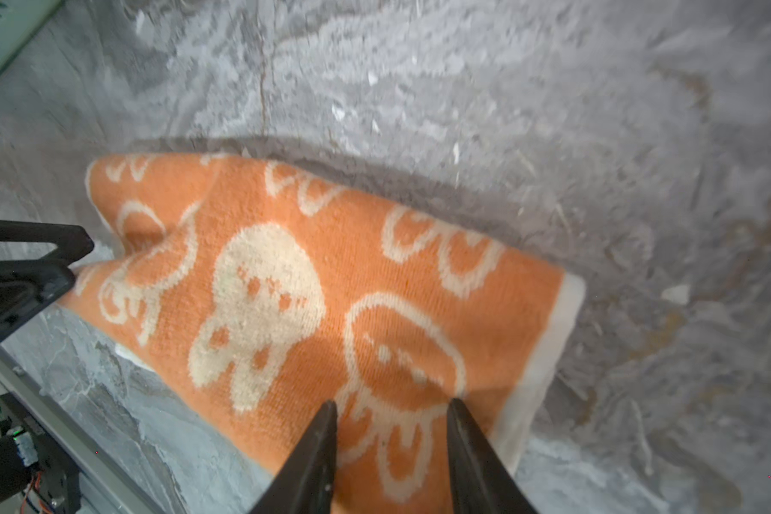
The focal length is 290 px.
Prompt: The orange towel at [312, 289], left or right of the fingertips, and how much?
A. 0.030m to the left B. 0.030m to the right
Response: A

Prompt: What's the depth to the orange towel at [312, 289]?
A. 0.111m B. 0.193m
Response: A

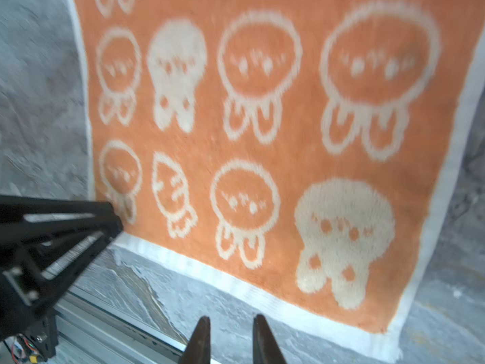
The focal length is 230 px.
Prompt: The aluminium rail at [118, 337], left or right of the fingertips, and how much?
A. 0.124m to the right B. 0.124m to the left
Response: B

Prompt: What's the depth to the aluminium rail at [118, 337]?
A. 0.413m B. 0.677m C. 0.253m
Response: C

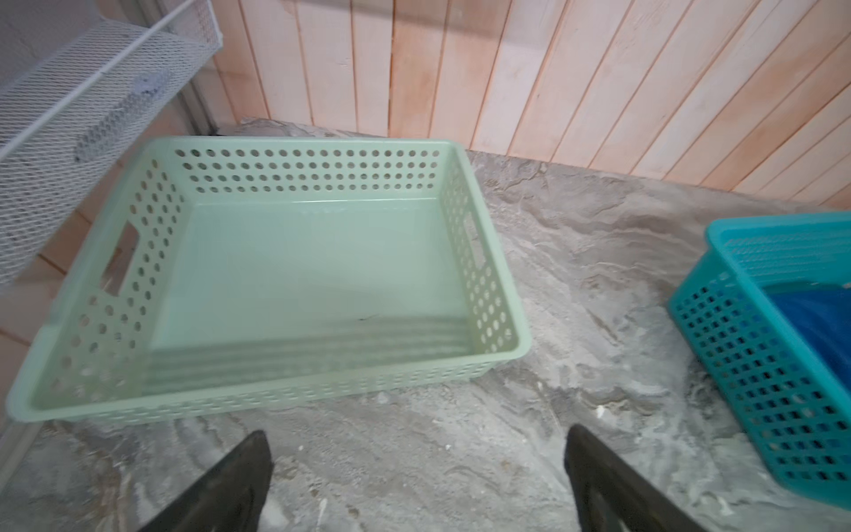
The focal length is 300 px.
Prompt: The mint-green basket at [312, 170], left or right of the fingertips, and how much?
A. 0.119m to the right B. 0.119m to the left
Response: B

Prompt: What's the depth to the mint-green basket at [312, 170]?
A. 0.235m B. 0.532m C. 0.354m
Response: C

